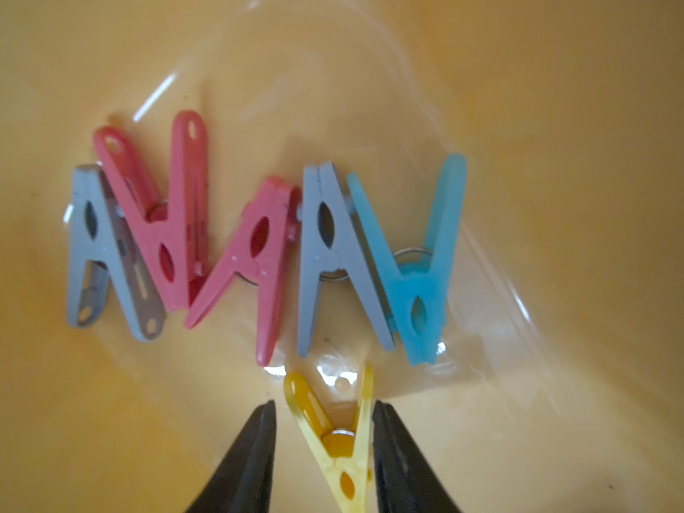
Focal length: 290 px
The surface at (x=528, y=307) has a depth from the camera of 9.4 centimetres.
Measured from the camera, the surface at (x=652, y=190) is 8.0 centimetres away.
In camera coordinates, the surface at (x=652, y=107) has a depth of 7.5 centimetres.
